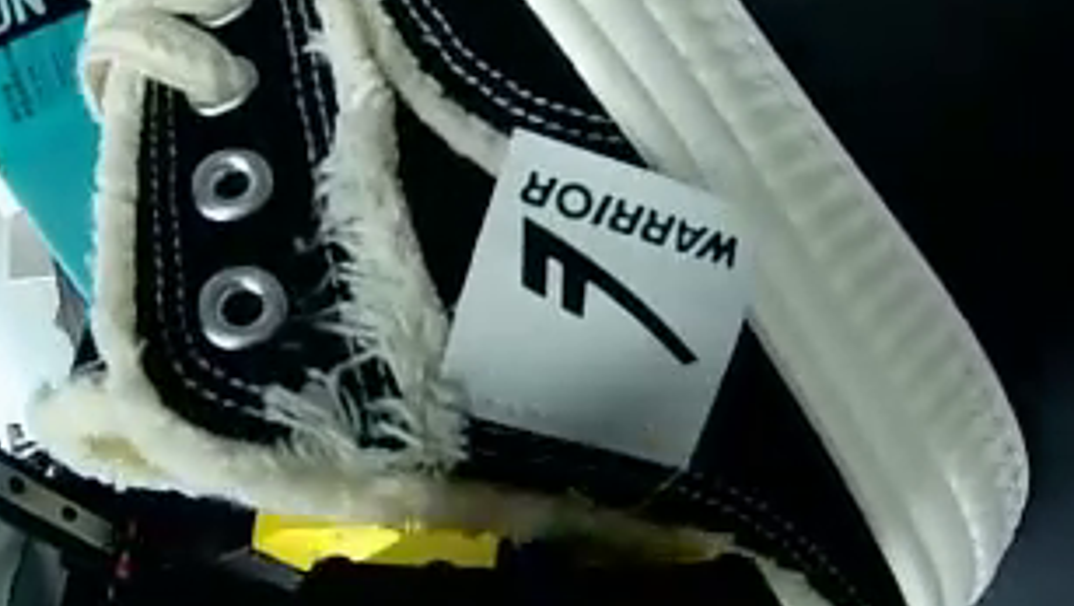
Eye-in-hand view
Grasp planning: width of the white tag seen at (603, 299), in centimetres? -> I'd say 4 centimetres.
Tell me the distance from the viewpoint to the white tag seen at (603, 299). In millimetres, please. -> About 93 millimetres from the camera.
